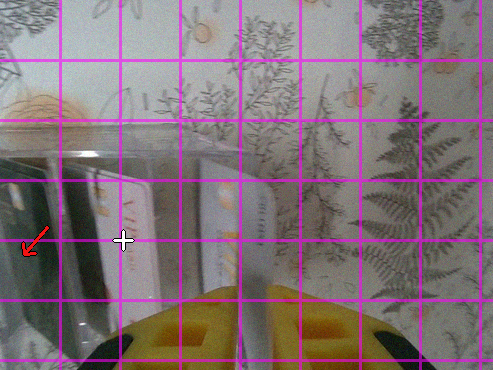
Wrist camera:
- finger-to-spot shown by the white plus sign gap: 5.7 centimetres
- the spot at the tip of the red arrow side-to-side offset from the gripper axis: Left by 10.1 centimetres
